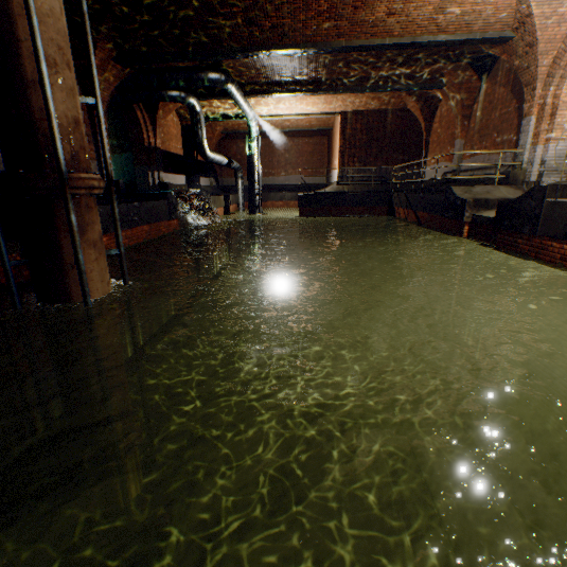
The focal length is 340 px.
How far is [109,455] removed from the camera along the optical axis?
5.31 metres

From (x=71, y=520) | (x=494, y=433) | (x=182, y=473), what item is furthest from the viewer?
(x=494, y=433)

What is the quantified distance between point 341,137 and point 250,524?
65.0ft

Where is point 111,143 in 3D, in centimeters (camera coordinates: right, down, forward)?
(-834, -673, 1644)

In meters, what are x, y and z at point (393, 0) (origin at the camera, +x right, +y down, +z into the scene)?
(2.73, -7.06, 9.06)

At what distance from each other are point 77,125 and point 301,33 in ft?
27.2

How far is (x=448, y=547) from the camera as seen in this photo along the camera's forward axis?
5321 millimetres

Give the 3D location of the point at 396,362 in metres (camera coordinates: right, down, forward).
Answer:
(3.59, 2.56, 10.87)

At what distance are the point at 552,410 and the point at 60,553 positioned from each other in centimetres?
890

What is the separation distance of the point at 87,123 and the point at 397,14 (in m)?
9.93

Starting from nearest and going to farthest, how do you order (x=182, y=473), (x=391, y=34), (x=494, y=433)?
1. (x=182, y=473)
2. (x=494, y=433)
3. (x=391, y=34)

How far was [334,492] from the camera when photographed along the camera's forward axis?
649cm

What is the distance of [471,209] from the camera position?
33.8ft

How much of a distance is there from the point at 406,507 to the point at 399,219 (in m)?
13.2

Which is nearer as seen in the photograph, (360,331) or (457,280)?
(457,280)

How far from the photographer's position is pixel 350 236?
64.5 ft

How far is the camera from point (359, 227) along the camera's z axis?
19493 millimetres

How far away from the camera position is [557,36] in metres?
9.87

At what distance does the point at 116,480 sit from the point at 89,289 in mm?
3512

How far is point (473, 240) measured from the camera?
10347 mm

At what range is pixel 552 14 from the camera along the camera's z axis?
940 cm

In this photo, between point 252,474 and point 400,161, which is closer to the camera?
point 252,474

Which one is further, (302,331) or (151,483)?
(302,331)
